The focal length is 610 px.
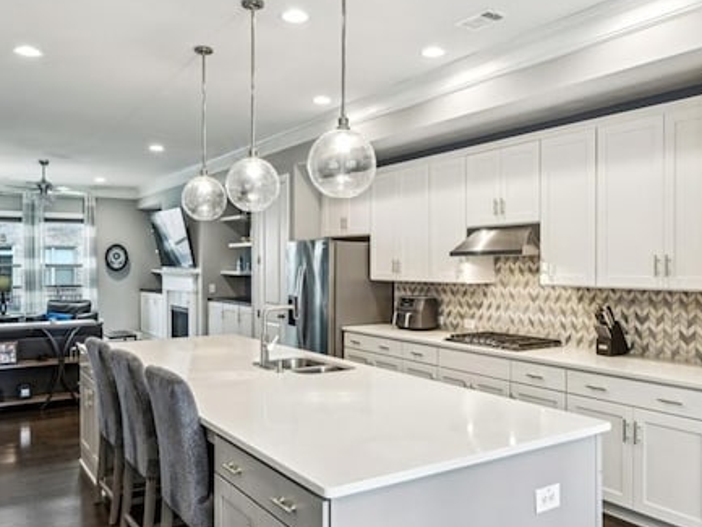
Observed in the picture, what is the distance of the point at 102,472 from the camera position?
3.78 metres

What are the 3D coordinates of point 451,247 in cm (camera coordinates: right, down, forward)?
(82, -13, 495)

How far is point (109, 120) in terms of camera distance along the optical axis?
236 inches

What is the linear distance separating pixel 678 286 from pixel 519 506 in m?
2.04

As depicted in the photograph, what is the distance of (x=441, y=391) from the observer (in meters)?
2.80

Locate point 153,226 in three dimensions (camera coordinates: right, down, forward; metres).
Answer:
(-3.39, -0.64, 10.40)

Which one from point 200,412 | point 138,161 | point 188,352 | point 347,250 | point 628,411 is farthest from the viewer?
point 138,161

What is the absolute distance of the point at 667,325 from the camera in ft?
12.3

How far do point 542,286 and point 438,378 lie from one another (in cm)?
103

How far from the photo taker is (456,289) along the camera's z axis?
5.42 metres

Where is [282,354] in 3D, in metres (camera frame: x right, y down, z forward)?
(-0.44, 0.59, 3.90)

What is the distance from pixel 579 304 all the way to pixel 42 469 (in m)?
4.04

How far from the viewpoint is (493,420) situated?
7.41ft

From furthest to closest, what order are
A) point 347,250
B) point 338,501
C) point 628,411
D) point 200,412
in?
point 347,250 → point 628,411 → point 200,412 → point 338,501

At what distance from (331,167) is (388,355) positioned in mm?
2715

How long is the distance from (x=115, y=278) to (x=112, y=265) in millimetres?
254

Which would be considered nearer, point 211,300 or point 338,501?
point 338,501

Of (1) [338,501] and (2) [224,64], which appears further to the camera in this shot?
(2) [224,64]

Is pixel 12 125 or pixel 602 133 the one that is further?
pixel 12 125

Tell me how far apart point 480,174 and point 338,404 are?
2684mm

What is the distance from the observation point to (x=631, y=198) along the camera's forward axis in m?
3.64

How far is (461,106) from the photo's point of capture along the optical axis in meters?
4.28

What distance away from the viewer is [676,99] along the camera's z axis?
360cm
